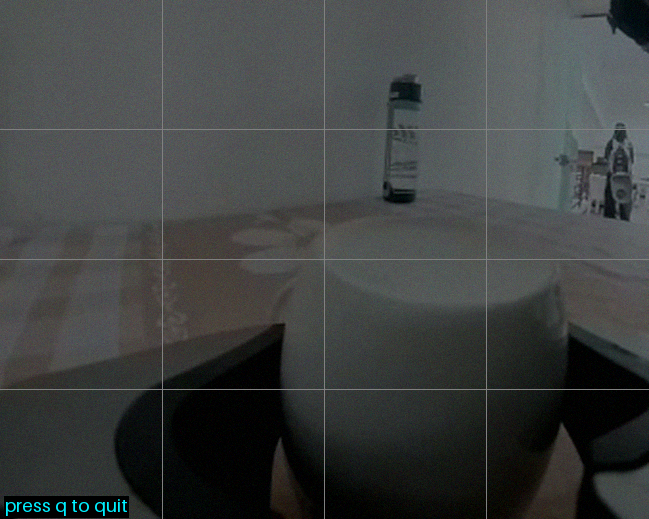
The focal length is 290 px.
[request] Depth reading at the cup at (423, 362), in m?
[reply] Depth: 0.06 metres.
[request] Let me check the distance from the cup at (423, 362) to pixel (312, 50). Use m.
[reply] approx 0.52 metres
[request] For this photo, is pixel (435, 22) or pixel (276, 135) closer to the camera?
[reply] Going with pixel (276, 135).
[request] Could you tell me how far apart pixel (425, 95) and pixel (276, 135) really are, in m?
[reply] Approximately 0.40 metres.
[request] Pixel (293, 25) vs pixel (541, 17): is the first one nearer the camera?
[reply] yes
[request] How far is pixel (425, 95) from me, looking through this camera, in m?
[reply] It's roughly 0.59 metres from the lens.
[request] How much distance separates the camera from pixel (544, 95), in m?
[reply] About 1.04 metres from the camera.
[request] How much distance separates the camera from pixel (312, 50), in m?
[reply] Close to 0.42 metres.
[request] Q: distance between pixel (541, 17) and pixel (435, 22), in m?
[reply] It's about 1.03 metres.
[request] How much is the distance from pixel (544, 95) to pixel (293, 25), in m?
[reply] About 1.45 metres.
